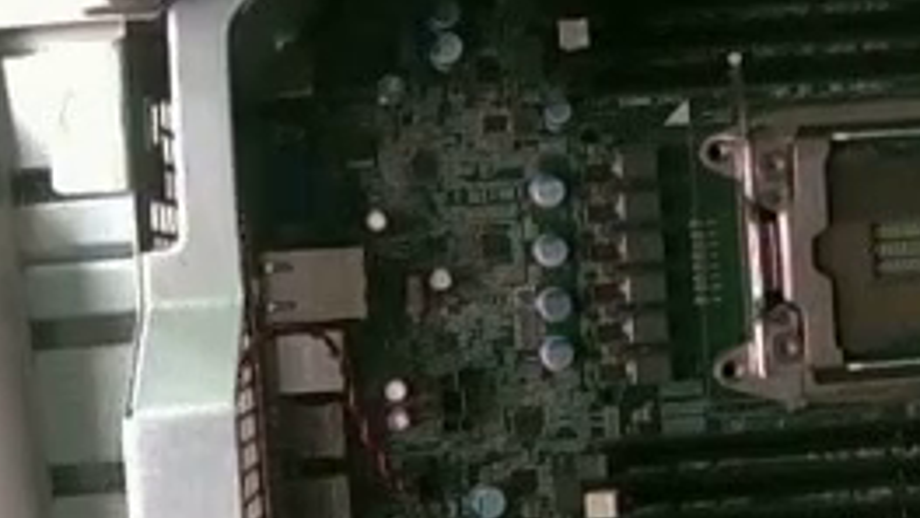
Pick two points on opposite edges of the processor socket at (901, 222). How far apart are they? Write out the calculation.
Real span ≈ 7.5 cm
Opposite edges: (893, 104), (915, 397)
Span in pixels = sqrt((915 - 893)^2 + (397 - 104)^2) = 294 px
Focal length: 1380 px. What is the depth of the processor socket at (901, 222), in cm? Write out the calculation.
Distance from the camera = focal length * real span / span in pixels = 1380 * 7.5 / 294 = 35.2 cm
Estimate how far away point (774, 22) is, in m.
0.352
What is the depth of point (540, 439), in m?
0.353
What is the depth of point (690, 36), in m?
0.352
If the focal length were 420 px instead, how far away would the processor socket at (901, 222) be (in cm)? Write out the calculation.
Distance from the camera = focal length * real span / span in pixels = 420 * 7.5 / 294 = 10.7 cm
